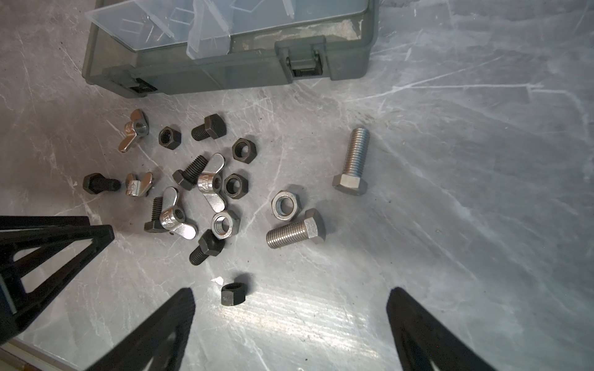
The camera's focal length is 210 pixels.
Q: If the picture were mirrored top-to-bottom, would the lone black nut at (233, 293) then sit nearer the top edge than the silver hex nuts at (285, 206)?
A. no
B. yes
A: B
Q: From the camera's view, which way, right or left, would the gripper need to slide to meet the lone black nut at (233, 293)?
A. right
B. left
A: B
